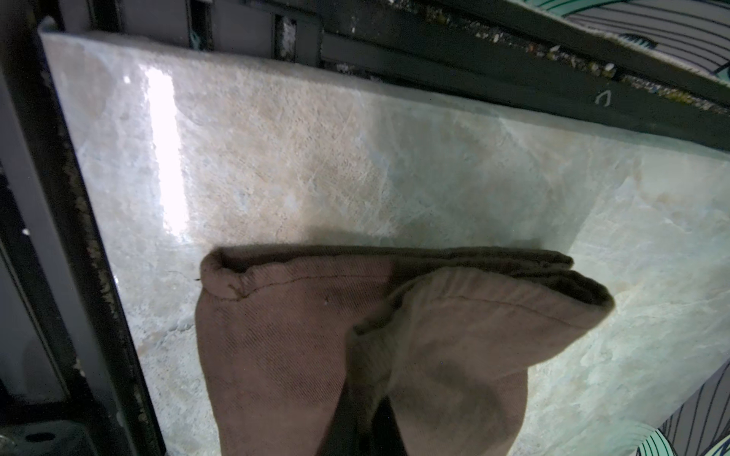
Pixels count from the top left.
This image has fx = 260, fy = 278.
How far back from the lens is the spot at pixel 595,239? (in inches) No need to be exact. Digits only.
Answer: 7
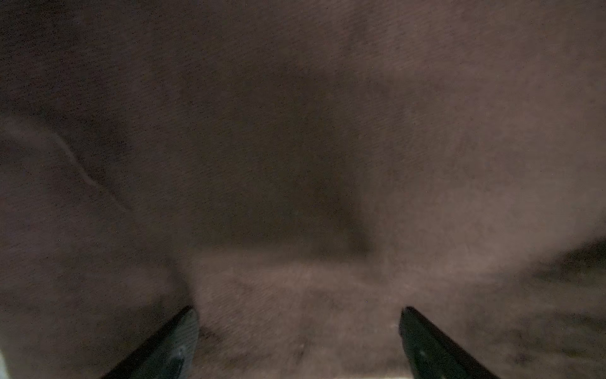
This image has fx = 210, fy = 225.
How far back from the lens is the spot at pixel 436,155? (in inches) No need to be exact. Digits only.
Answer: 4
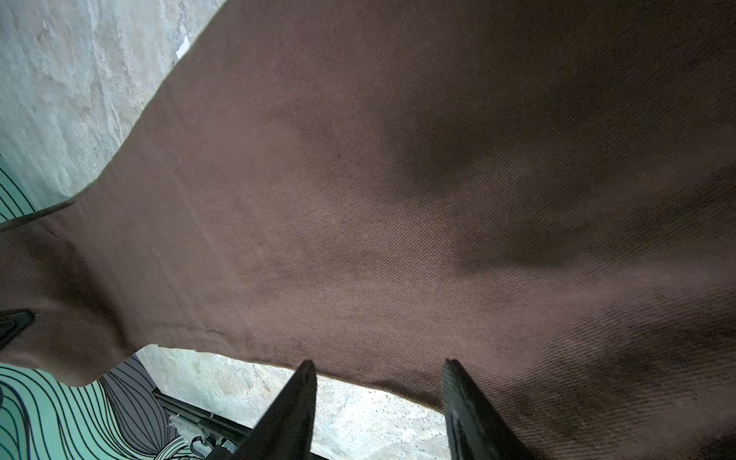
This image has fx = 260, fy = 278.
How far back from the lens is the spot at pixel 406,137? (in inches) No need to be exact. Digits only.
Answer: 5
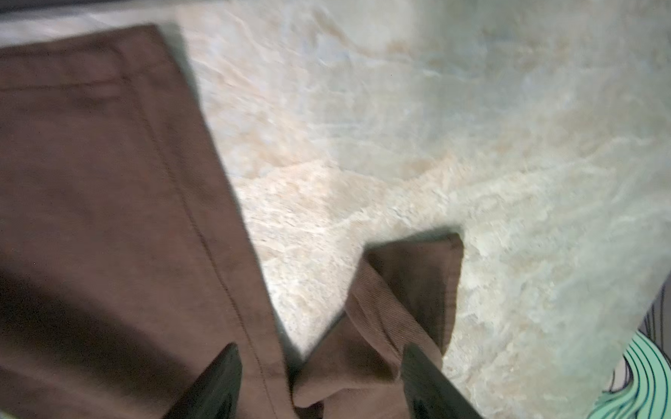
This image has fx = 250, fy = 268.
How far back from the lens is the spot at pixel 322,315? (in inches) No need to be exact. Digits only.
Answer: 9
